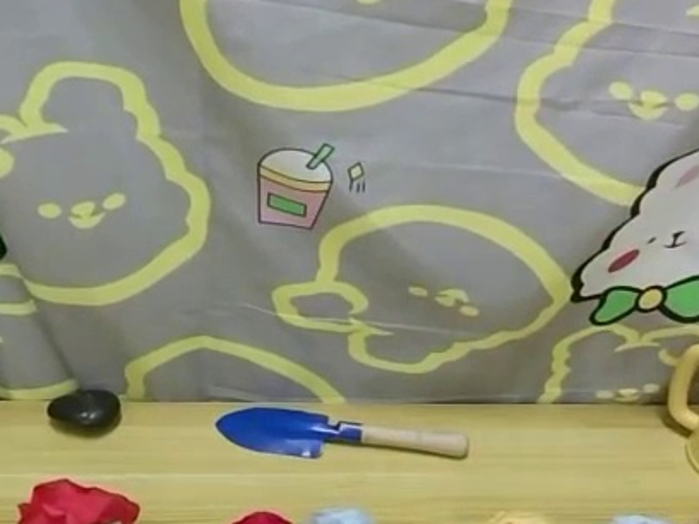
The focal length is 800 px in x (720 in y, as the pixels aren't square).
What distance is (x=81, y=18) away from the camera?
51.7 centimetres

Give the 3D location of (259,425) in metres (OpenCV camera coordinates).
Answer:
(-0.077, 0.155, 0.668)

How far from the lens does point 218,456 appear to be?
631 millimetres

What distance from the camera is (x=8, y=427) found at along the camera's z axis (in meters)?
0.65

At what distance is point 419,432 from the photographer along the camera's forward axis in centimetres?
65.5

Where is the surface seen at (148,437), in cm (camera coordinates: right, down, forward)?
(-16.7, 16.1, 64.5)

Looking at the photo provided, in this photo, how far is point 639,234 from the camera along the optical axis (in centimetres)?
62.9

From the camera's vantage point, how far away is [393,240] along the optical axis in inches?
24.02

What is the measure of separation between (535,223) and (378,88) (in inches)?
6.35

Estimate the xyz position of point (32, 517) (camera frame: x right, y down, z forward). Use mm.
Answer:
(-212, 188, 511)

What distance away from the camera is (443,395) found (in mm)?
708

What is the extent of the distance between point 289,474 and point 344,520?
10.2 centimetres

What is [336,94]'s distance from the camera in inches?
21.43

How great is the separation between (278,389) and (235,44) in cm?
32.9

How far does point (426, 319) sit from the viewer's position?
651 millimetres
